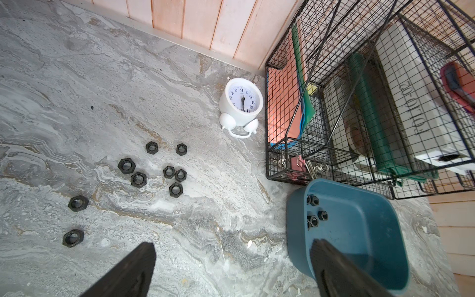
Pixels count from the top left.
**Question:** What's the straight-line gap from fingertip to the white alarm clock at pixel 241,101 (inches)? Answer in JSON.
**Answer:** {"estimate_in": 11.5}

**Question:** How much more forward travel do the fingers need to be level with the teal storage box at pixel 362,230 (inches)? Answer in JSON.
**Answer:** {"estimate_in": 7.8}

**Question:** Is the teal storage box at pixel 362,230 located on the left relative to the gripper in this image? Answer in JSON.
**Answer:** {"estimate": false}

